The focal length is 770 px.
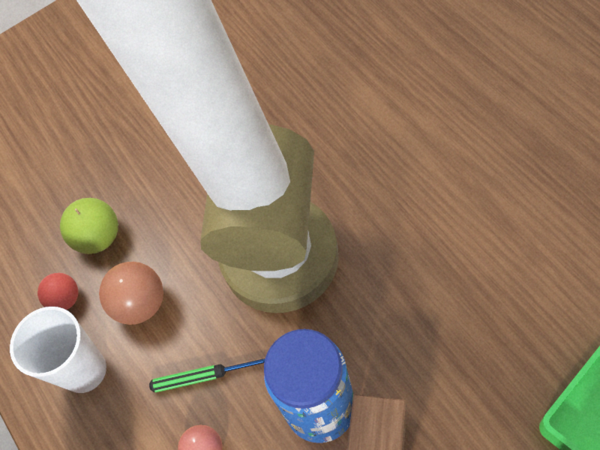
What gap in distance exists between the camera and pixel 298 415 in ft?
2.137

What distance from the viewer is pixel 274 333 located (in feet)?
2.673

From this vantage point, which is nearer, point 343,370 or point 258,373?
point 343,370

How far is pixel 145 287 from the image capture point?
2.606 ft

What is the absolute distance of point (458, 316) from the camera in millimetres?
797

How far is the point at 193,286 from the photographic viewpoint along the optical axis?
0.851 meters

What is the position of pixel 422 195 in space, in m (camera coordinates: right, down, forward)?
(0.138, -0.033, 0.866)

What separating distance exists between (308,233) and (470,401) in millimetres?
235

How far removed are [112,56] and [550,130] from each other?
0.563 meters

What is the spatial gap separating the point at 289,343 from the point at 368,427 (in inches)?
4.47

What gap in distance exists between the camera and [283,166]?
673 mm

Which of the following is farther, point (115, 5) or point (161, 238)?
point (161, 238)

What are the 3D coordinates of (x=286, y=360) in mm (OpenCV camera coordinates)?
(-12, 114, 647)

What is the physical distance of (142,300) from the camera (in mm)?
792

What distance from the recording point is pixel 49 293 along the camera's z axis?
0.824m

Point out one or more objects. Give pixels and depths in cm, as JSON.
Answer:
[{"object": "jar", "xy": [310, 385], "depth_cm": 63.5}, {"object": "ball", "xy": [58, 291], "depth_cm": 82.5}, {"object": "cup", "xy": [53, 347], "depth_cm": 79.9}]

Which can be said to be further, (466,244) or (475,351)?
(466,244)

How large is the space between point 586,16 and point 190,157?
1.943 ft
